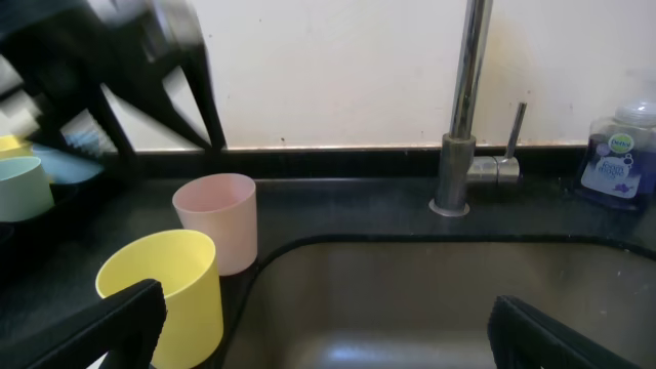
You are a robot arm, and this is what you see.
- How much further along its pointing direction must the tool tip go to reach the level of the faucet at 466,103, in millimeters? No need to be exact. Format: JSON
- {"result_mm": 287}
- What distance is the pink cup at 218,221 from the robot's fingertips, in millimeters? No need to be exact. Format: JSON
- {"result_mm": 222}
- Gripper needs to go left or right to reach the faucet at 466,103? Format: JSON
- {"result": "right"}
